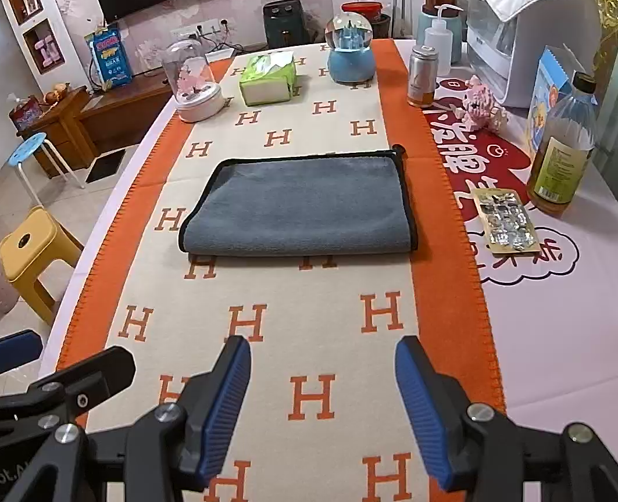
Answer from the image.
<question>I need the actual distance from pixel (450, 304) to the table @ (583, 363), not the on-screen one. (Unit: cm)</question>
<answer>17.5 cm</answer>
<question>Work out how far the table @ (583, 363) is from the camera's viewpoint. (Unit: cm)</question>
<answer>28.8 cm</answer>
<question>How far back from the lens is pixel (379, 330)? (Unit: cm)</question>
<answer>35.9 cm</answer>
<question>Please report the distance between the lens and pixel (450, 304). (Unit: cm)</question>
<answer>36.3 cm</answer>
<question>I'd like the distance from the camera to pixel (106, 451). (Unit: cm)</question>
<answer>6.8 cm</answer>
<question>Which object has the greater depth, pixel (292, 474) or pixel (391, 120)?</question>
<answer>pixel (391, 120)</answer>
